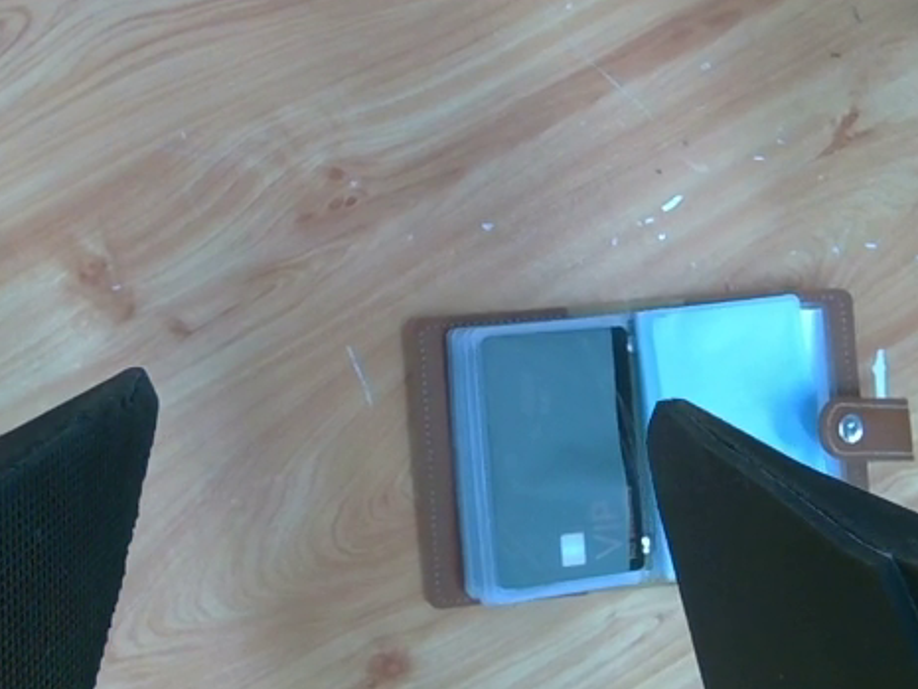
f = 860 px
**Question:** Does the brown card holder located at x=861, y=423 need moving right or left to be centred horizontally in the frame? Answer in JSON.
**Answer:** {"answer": "left"}

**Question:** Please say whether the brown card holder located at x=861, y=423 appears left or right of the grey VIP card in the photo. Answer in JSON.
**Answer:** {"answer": "right"}

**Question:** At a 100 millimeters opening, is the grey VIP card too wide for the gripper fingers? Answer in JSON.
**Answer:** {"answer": false}

